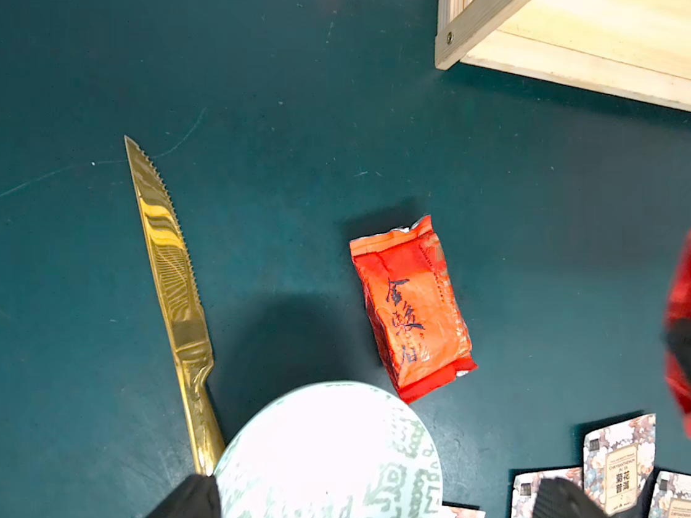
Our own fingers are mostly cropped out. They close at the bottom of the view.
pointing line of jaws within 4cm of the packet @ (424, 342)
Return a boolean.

False

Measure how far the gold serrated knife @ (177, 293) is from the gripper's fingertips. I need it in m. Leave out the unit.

0.169

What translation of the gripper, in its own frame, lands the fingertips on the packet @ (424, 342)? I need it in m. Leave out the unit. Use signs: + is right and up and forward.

[0.027, -0.059, 0.137]

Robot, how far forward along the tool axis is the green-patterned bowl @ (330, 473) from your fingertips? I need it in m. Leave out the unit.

0.104

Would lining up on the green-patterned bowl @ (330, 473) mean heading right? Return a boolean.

False

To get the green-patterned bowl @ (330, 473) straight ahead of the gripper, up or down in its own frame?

down

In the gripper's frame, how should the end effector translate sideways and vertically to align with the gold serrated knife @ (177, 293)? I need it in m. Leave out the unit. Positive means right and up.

[-0.107, -0.023]

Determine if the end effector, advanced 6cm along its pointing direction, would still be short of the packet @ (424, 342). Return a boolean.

True

